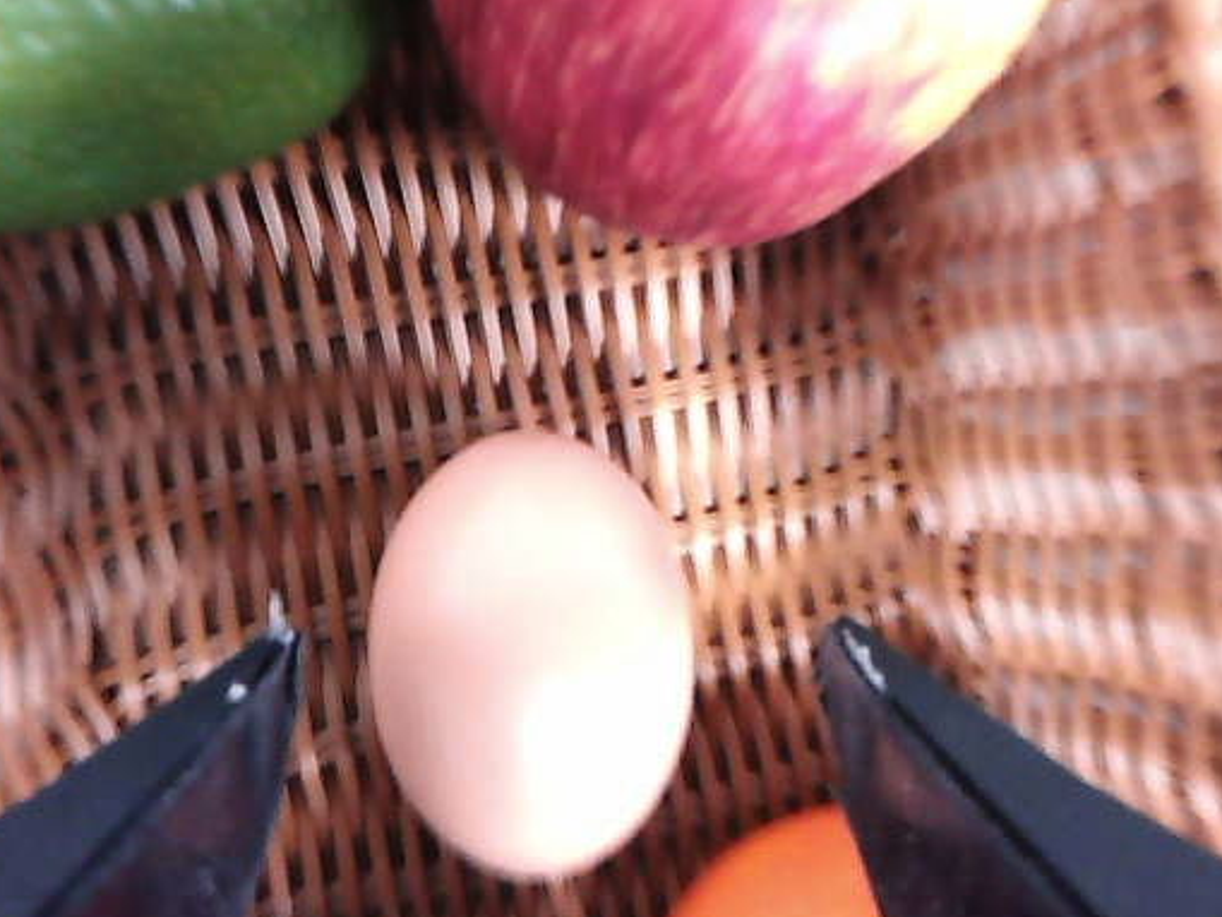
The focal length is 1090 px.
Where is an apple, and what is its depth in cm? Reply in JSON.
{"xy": [711, 22], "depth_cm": 10.4}
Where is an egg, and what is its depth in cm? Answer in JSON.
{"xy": [529, 625], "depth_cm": 13.4}
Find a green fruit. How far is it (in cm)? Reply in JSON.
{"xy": [49, 22], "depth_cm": 11.4}
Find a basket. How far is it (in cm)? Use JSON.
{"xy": [987, 414], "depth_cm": 16.3}
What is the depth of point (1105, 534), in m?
0.152
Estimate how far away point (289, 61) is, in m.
0.130
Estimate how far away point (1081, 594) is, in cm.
15.6
